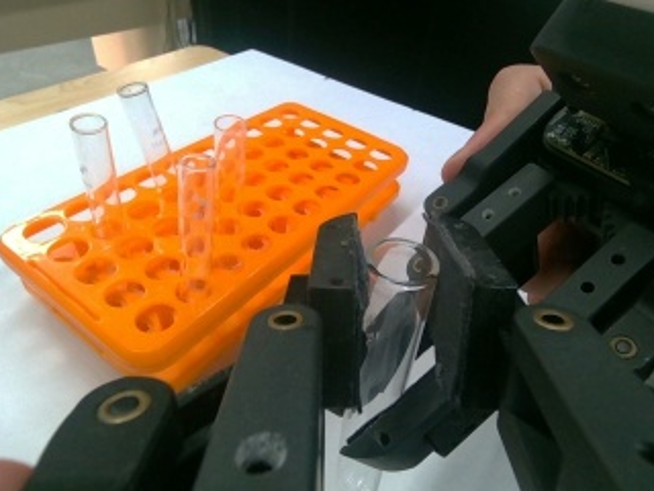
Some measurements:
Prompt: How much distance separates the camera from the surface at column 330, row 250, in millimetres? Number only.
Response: 92

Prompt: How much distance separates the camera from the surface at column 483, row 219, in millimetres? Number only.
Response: 128

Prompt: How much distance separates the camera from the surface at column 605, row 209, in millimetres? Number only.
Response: 119

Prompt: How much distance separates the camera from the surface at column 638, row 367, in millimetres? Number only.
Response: 88

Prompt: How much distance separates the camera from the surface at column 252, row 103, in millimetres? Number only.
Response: 482

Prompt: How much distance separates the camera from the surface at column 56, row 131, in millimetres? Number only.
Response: 404

